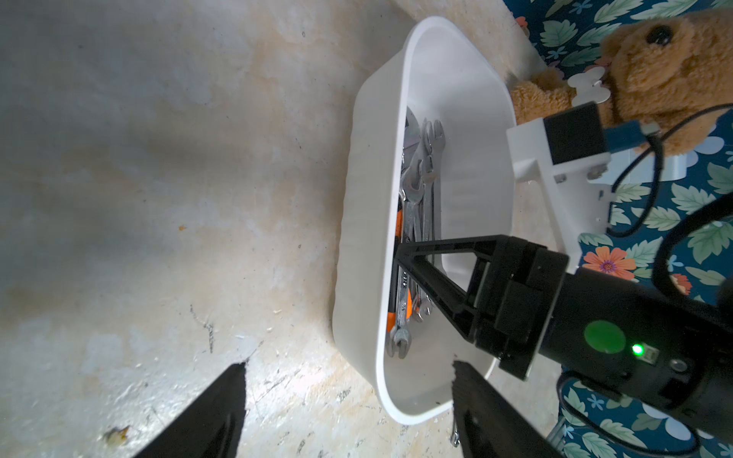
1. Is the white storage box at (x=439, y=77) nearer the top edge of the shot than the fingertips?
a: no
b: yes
b
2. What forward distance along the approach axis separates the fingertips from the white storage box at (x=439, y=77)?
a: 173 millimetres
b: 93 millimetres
a
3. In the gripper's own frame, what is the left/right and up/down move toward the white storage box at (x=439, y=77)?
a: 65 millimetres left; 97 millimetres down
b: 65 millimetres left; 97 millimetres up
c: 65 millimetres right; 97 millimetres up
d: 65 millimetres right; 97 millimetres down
c
